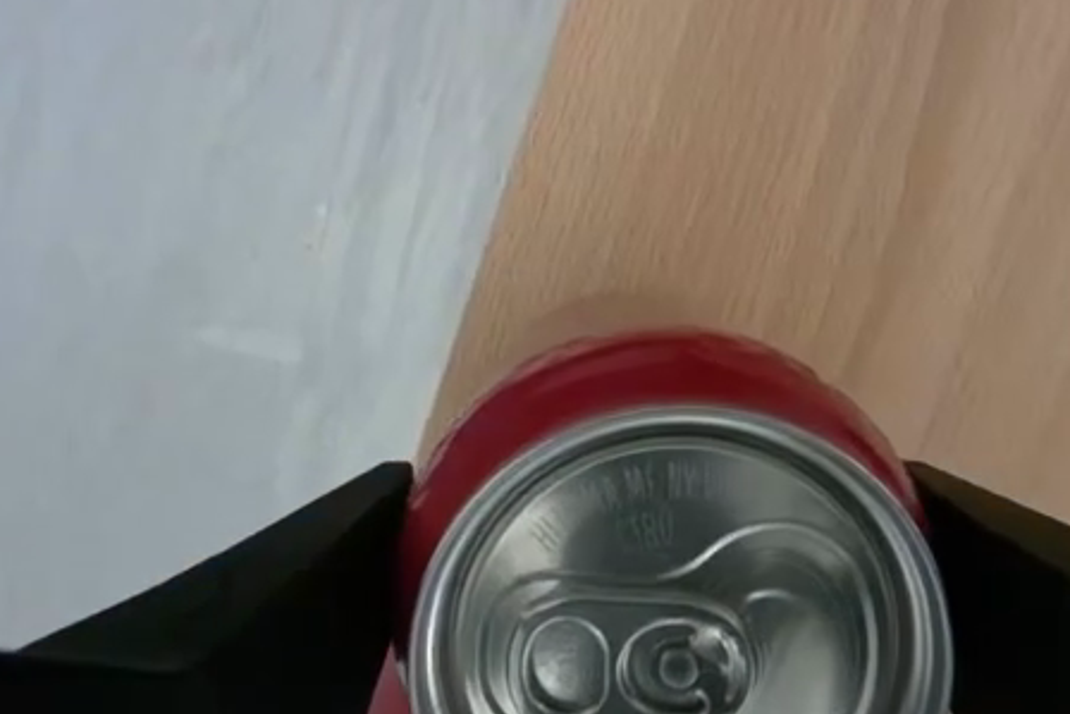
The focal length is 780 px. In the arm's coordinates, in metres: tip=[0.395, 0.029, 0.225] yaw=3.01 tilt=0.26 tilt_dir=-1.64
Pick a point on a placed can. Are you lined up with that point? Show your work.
Placed can: pixel (674, 591)
Spot straight below the gripper: (639, 493)
Gap right in the image ≈ 0.001 m
Gap up in the image ≈ -0.003 m
Image right, in the arm's axes = (cos(yaw), sin(yaw)) = (cos(3.01), sin(3.01)) = (-0.991, 0.131)
Image up, in the arm's axes = (-sin(yaw), cos(yaw)) = (-0.131, -0.991)
Move = gap right · image right + gap up · image up = 0.001 · (-0.991, 0.131) + (-0.003) · (-0.131, -0.991) = (-0.001, 0.003) m
Target = tip + move = (0.395, 0.029) + (-0.001, 0.003) = (0.394, 0.032) m
Length of the move = √((-0.001)² + 0.003²) = 0.003 m
Lined up (within 0.02 m)? 0.003 < 0.02, so yes
